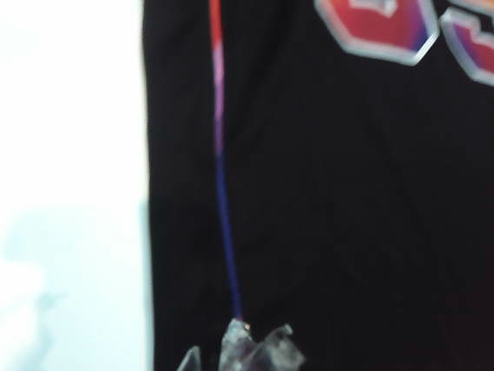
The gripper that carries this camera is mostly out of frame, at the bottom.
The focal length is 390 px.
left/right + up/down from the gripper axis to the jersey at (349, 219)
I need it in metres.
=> right by 0.068, then down by 0.032
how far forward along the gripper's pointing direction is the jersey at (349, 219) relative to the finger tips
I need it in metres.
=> 0.127
